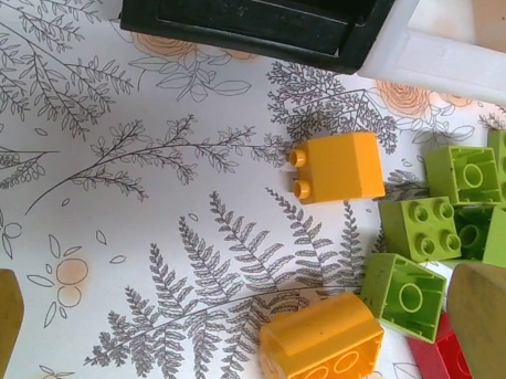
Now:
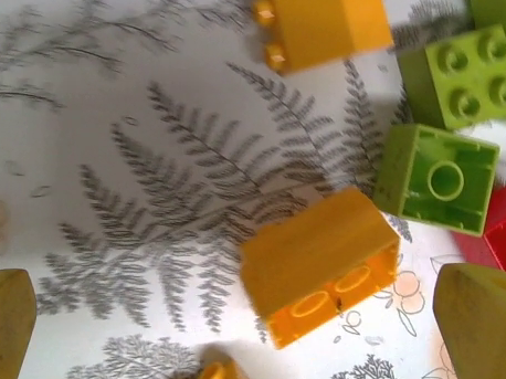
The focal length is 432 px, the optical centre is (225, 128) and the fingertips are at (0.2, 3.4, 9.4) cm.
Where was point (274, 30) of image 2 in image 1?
[304, 171]
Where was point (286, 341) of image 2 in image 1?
out of view
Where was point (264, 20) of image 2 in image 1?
[298, 163]
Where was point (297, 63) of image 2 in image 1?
[319, 198]
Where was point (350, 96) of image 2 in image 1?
[345, 227]
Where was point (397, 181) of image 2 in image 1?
[378, 292]
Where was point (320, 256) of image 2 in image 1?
[329, 337]
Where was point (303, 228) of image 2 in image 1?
[315, 314]
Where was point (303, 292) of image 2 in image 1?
[315, 362]
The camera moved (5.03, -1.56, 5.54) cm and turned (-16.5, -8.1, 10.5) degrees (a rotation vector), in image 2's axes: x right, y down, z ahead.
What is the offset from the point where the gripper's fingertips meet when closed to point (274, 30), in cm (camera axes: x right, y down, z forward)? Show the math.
Match in image 1: (304, 171)
Lens distortion: small
With the camera's turn undone = (304, 171) rotated by (16.5, 8.1, -10.5) degrees = (367, 23)
Shift in x = 367 − 274 = 93 px
Pixels from centre = 367 − 225 = 142 px
Depth = (focal length × move right − pixels from centre × move ahead) / shift = (432 × 5.03 − 142 × 5.54) / 93 = (2172.96 − 786.68) / 93 = 1386.28 / 93 = 14.9 cm
Right of the camera = (x − centre x) × depth / focal length = (274 − 225) × 14.9 / 432 = 1.7 cm
Down from the camera = (y − centre y) × depth / focal length = (30 − 128) × 14.9 / 432 = -3.4 cm
From the fingertips = (right, down, depth) − fingertips = (1.7, -3.4, 14.9) − (0.2, 3.4, 9.4) = (1.5, -6.8, 5.5) cm
If I closed now, would that point be between the fingertips? no
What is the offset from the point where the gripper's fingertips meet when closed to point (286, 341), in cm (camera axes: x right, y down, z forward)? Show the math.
Match in image 1: out of view, so can't triangulate
Depth by eye ≈ 14.0 cm
Right of the camera = (x − centre x) × depth / focal length = (286 − 225) × 14.0 / 432 = 2.0 cm
Down from the camera = (y − centre y) × depth / focal length = (341 − 128) × 14.0 / 432 = 6.9 cm
From the fingertips = (right, down, depth) − fingertips = (2.0, 6.9, 14.0) − (0.2, 3.4, 9.4) = (1.8, 3.5, 4.6) cm
If I closed now, would that point be between the fingertips? no
